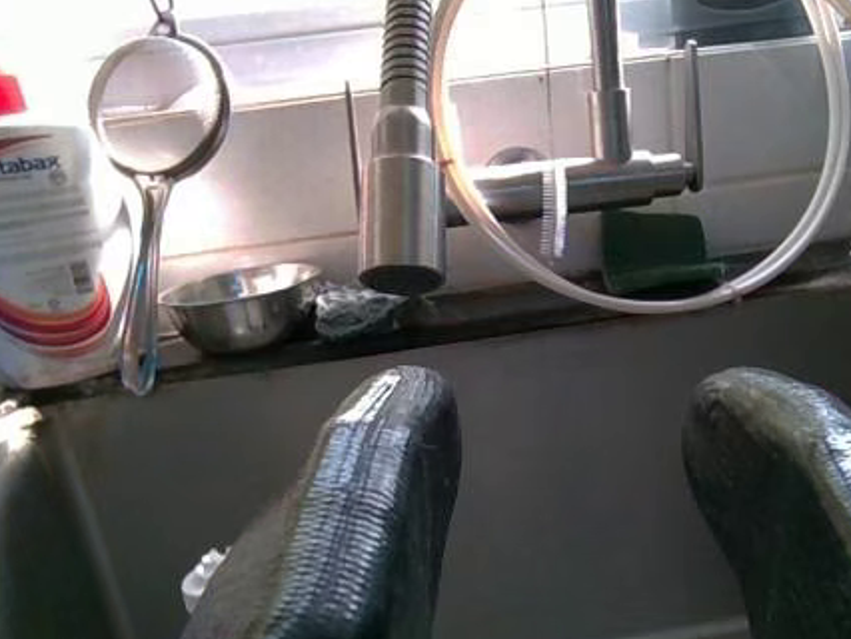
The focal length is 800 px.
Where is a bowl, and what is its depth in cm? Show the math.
Pixel: (244, 310)
Edges: (177, 327), (316, 292)
Apparent size = √((316 − 177)² + (327 − 292)²) = 143 px
True size ≈ 6.9 cm
Distance from the camera = focal length × true size ÷ apparent size = 800 × 6.9 ÷ 143 = 38.6 cm
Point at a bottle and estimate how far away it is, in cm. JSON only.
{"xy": [26, 228], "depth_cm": 36.6}
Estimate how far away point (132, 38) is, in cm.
40.0
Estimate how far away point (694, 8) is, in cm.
47.5
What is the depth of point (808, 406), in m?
0.08
